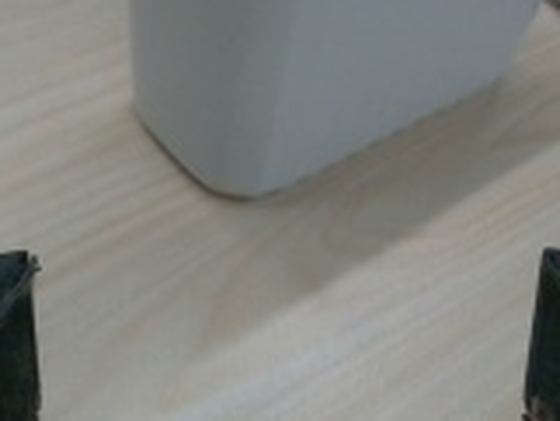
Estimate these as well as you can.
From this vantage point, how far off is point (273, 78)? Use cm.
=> Maybe 20.4 centimetres.
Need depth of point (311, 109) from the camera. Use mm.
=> It's roughly 222 millimetres from the lens.
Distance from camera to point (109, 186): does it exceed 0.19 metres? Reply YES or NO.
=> YES
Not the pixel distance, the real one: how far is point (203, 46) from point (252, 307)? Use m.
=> 0.074 metres or so.
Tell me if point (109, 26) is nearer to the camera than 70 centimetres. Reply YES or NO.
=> YES
